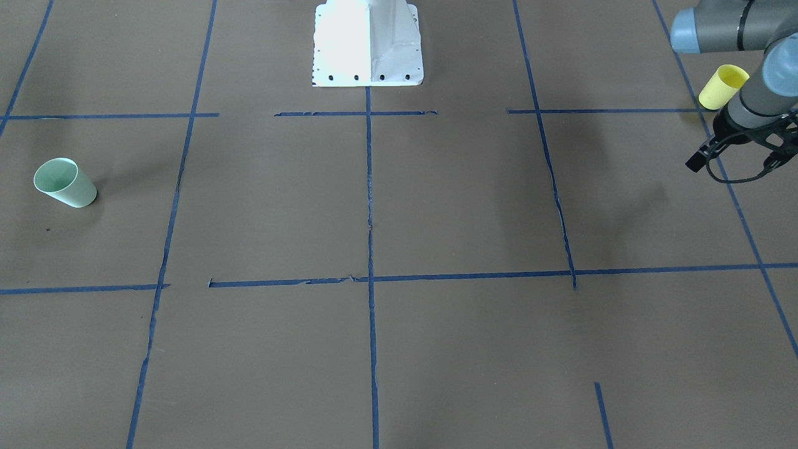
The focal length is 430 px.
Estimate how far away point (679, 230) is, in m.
0.91
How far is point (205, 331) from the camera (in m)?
0.78
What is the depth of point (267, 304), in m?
0.81
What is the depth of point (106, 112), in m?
0.96
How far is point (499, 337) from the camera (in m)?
0.80
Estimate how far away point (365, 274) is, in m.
0.84
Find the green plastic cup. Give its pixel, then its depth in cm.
(62, 179), 84.8 cm
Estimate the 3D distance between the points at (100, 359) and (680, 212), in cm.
116.3
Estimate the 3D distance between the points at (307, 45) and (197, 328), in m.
0.71
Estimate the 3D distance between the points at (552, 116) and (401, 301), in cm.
56.9
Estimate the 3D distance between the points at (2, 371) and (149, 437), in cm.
29.0
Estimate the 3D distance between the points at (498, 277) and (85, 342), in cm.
76.2
